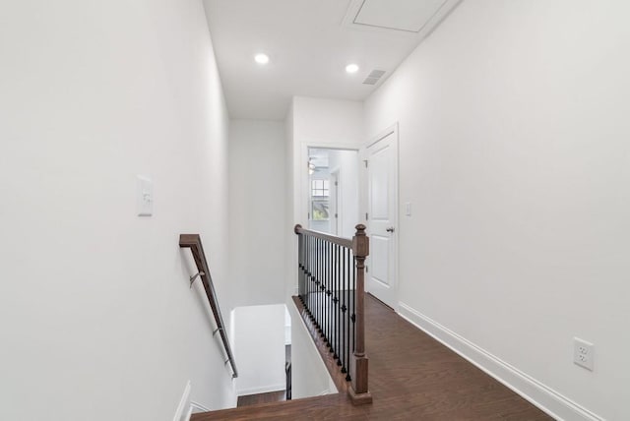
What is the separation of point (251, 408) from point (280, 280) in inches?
131

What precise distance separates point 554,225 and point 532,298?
0.44 m

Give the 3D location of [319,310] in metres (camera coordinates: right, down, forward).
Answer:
(0.04, 0.97, 2.69)

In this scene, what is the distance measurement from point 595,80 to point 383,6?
4.95 ft

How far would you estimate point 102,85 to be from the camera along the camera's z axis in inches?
27.3

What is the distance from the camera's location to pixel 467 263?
2.05 meters

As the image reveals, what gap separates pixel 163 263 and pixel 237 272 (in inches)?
144

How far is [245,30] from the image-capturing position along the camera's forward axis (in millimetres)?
2463

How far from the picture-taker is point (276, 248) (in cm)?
487

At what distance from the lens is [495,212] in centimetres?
183

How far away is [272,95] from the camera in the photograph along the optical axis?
12.5ft

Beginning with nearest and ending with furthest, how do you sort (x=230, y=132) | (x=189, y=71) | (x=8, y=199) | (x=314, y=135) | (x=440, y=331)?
(x=8, y=199) → (x=189, y=71) → (x=440, y=331) → (x=314, y=135) → (x=230, y=132)

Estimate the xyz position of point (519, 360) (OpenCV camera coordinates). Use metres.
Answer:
(1.23, 0.90, 1.66)

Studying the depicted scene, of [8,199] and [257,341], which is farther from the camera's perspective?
[257,341]

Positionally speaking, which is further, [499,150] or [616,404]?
[499,150]

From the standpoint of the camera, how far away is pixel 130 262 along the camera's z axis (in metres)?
0.86

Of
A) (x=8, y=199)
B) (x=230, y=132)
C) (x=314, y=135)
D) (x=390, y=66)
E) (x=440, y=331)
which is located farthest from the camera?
(x=230, y=132)

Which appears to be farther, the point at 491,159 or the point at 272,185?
the point at 272,185

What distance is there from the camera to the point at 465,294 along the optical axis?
2.06 metres

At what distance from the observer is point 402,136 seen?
296 centimetres

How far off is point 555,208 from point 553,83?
0.68m

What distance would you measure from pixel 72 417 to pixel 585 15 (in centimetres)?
243

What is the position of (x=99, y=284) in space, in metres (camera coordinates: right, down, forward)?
(-0.54, 0.19, 0.69)
